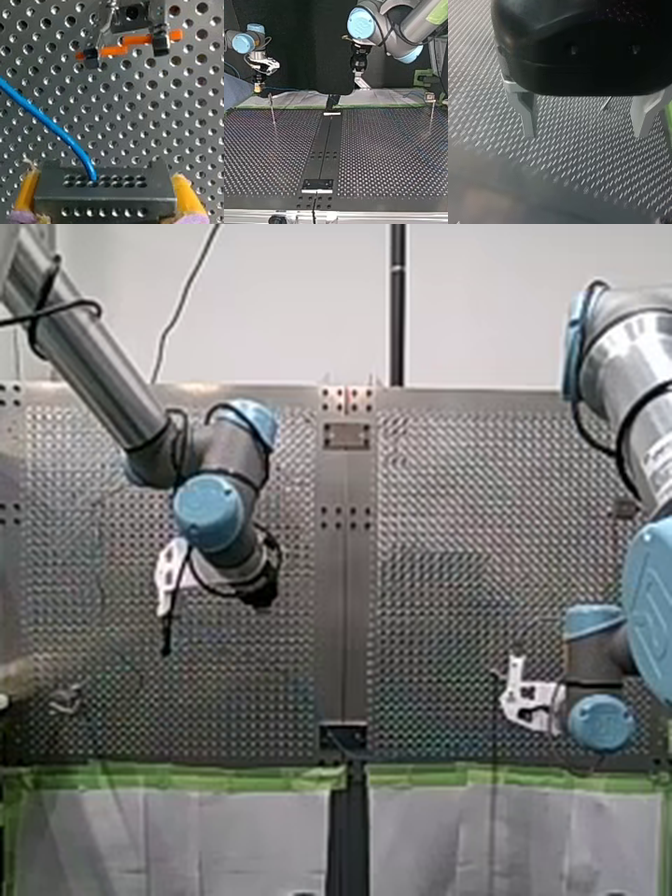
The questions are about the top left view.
What depth does the camera see point (120, 163) at?
(A) 15.0 inches
(B) 29.6 inches
(C) 58.3 inches
(D) 7.6 inches
(A)
does point (67, 149) sit closer to the lens than point (201, 57) does
(A) No
(B) Yes
(A)
Estimate how far point (56, 54) lies from point (67, 149) in the physical scene.
(A) 8.4 inches
(B) 3.9 inches
(C) 1.8 inches
(B)
From this vantage point, how far off is point (134, 42)?
(A) 5.6 inches
(B) 2.6 inches
(A)
How far is point (56, 54) from me, looking through this camera?
(A) 25.4 inches
(B) 12.8 inches
(C) 50.3 inches
(B)
How far does point (167, 79) sit from point (120, 163)?
(A) 6.9 inches
(B) 12.2 inches
(C) 3.9 inches
(C)
Report the depth value at point (167, 79).
(A) 12.9 inches
(B) 6.7 inches
(A)
Depth to point (85, 95), please.
(A) 13.6 inches
(B) 6.7 inches
(C) 4.7 inches
(D) 9.5 inches
(A)
